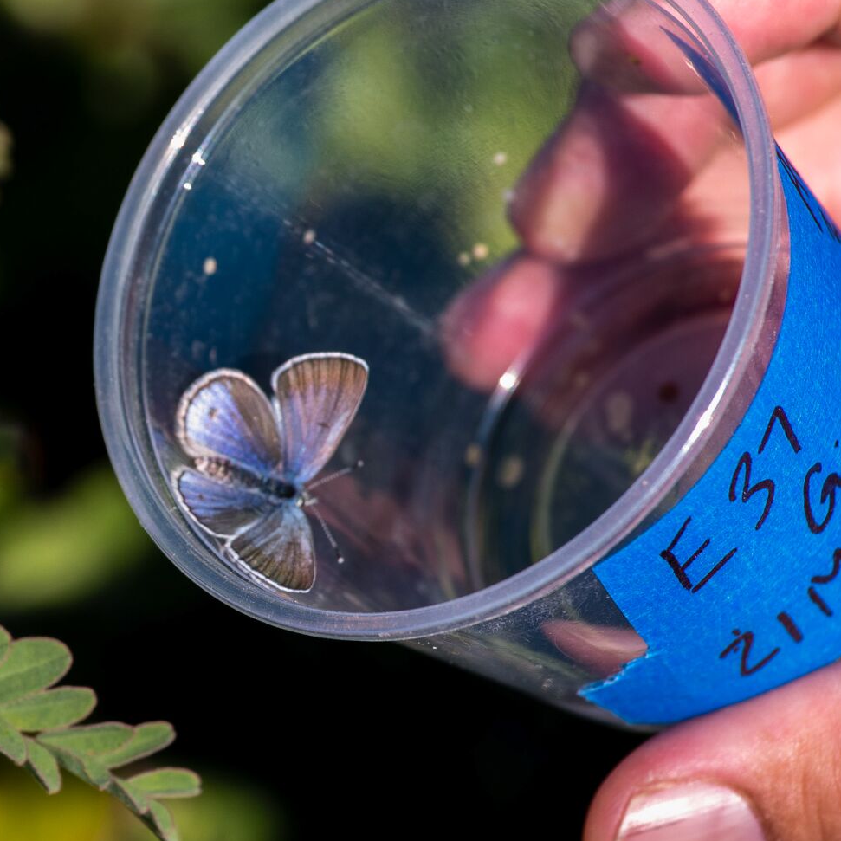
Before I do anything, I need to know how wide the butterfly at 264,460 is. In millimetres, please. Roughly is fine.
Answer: 22 millimeters or so.
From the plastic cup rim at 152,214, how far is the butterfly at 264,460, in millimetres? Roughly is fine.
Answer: Just about 28 millimeters.
